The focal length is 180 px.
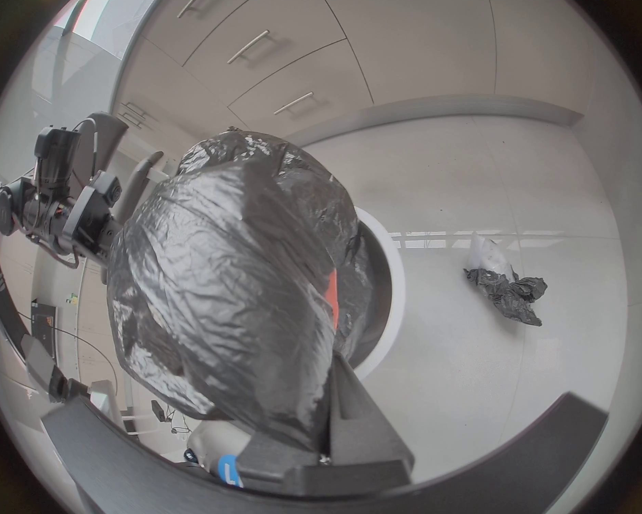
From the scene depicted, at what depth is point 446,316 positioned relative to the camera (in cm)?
30.7

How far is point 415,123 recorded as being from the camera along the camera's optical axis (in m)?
0.47

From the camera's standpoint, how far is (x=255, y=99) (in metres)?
0.44

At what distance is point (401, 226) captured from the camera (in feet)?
1.35

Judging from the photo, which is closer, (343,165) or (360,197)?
(360,197)

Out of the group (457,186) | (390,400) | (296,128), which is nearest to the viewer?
(390,400)

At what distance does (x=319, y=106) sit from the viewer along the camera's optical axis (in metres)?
0.46

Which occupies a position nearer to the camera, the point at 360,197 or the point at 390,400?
the point at 390,400

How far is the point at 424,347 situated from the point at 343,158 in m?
0.61

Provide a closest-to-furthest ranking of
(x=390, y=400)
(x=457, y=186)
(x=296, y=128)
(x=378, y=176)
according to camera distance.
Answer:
1. (x=390, y=400)
2. (x=457, y=186)
3. (x=378, y=176)
4. (x=296, y=128)

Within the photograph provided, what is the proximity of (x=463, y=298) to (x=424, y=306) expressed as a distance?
85 millimetres

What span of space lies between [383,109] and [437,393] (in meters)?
0.80

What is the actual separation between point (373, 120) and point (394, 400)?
0.83 metres

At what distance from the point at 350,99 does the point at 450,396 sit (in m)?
0.80

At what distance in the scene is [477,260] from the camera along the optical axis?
0.26 meters

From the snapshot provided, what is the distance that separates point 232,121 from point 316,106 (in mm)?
331

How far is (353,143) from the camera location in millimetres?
573

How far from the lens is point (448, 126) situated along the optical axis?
0.41 m

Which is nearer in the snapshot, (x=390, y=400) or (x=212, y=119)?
(x=390, y=400)

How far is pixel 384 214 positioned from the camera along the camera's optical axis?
44.2 centimetres

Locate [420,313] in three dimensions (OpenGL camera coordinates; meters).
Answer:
(0.211, -0.120, -0.335)

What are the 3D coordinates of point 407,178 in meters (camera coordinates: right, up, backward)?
(0.240, 0.216, -0.437)

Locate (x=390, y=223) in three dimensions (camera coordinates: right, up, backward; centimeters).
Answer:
(17.6, 8.5, -42.7)
